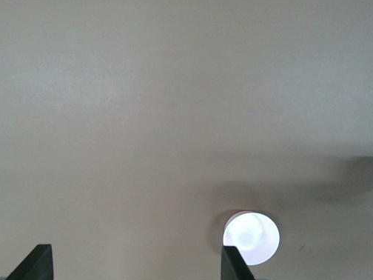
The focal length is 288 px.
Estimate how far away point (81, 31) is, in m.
0.601
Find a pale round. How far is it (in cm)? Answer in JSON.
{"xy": [252, 237], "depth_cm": 64.1}
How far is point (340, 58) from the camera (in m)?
0.586
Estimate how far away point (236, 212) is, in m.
0.647
